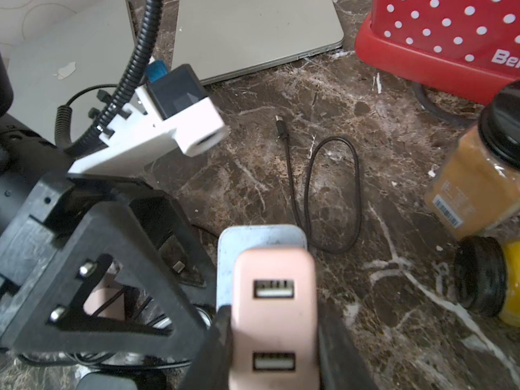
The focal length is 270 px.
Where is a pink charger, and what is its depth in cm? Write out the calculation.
Position in the image: (273, 375)
Edges: (231, 328), (317, 327)
Size in the image = √((317 - 231)² + (328 - 327)²) = 86 px
Actual size ≈ 2.5 cm
Distance = focal length · actual size / size in the image = 270 · 2.5 / 86 = 7.8 cm
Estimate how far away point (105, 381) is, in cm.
17.9
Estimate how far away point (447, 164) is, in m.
0.167
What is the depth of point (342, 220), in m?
0.225
